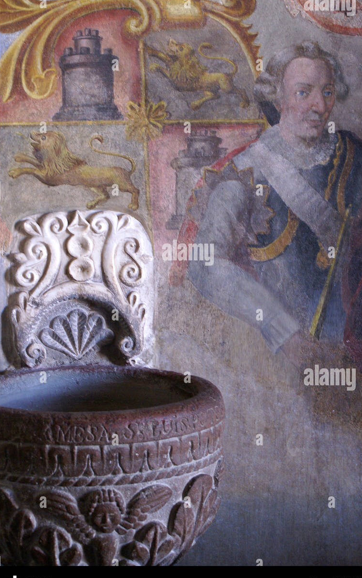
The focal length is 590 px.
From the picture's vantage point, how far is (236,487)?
8.96 ft

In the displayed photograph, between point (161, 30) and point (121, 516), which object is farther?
point (161, 30)

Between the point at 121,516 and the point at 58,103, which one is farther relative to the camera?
the point at 58,103

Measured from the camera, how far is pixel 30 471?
184cm

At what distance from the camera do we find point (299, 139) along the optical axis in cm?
273

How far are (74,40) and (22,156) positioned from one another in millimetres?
575

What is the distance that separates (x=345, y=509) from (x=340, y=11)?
2.31 metres

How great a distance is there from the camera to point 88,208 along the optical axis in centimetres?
264

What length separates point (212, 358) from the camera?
272cm

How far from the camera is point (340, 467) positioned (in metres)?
2.75

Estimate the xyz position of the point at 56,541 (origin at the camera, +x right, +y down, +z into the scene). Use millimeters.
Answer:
(-379, 768, 1827)

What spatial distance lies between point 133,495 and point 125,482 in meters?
0.05

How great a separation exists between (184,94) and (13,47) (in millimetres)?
777

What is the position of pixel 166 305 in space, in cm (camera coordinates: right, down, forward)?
(-7, 8, 270)

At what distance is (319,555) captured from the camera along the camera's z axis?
2.75 m

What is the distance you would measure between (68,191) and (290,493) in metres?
1.70

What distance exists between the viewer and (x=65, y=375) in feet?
8.15

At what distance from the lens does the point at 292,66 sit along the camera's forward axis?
2.72m

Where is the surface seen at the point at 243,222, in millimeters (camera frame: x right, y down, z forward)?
(287, -305, 2721)

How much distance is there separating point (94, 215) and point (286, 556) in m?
1.77
